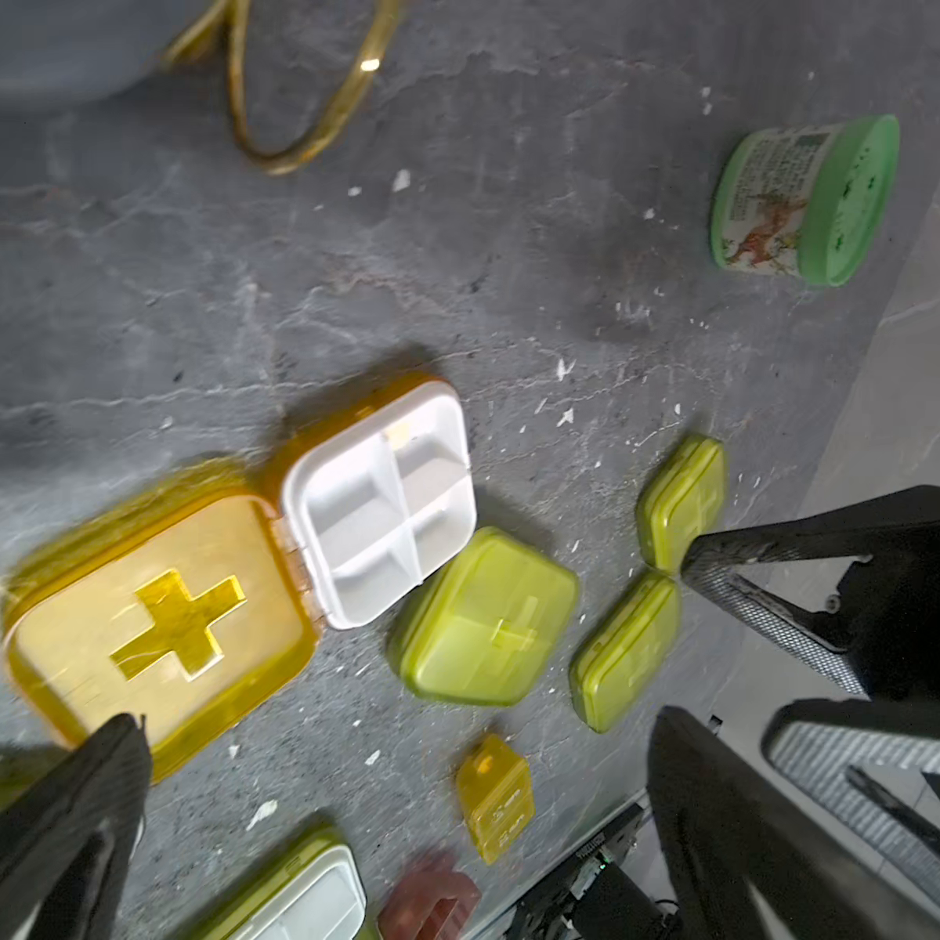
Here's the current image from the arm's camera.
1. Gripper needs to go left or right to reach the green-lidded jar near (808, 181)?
right
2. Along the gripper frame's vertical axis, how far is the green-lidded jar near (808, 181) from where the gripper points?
up 8.2 centimetres
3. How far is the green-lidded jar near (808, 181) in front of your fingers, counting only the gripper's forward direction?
about 18.7 centimetres
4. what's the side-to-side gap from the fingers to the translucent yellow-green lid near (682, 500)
right 16.5 centimetres
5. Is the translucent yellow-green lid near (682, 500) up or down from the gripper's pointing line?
down
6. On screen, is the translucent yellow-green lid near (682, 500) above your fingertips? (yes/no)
yes
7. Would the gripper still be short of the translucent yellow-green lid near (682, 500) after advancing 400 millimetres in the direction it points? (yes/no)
no
